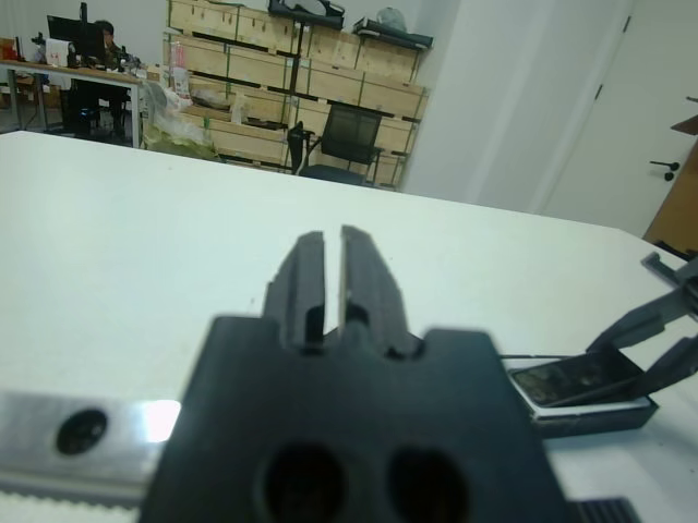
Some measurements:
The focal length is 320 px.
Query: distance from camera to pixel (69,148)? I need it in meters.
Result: 0.566
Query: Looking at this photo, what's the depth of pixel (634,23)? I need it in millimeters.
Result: 2163
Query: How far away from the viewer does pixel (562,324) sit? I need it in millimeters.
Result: 338
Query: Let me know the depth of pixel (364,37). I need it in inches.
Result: 116.2
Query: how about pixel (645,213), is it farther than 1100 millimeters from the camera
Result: yes
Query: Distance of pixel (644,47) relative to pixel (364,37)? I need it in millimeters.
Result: 2115
